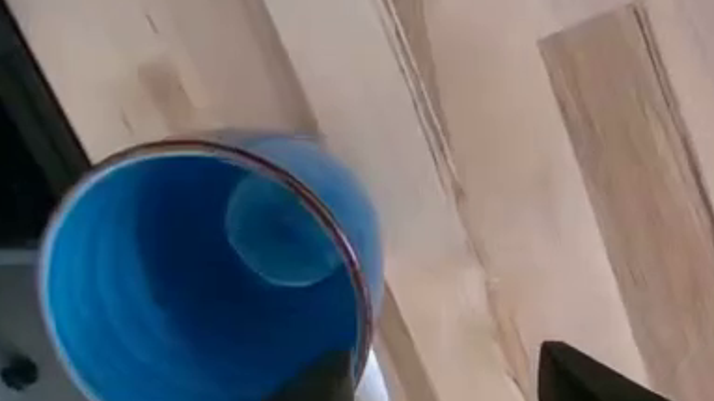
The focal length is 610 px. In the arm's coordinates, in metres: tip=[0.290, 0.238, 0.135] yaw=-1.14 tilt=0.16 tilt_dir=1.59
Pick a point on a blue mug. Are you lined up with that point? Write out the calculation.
Blue mug: pixel (202, 284)
Going straight down, the gripper lands at: (472, 210)
Error right in the image ≈ -0.100 m
Error up in the image ≈ -0.024 m
Image right, in the arm's axes = (cos(yaw), sin(yaw)) = (cos(-1.14), sin(-1.14)) = (0.418, -0.909)
Image up, in the arm's axes = (-sin(yaw), cos(yaw)) = (0.909, 0.418)
Move = error right × image right + error up × image up = -0.100 × (0.418, -0.909) + (-0.024) × (0.909, 0.418) = (-0.064, 0.081) m
Target = tip + move = (0.290, 0.238) + (-0.064, 0.081) = (0.226, 0.319) m
Distance to move = √((-0.064)² + 0.081²) = 0.103 m
Lined up (within 0.02 m)? 0.103 ≥ 0.02, so no
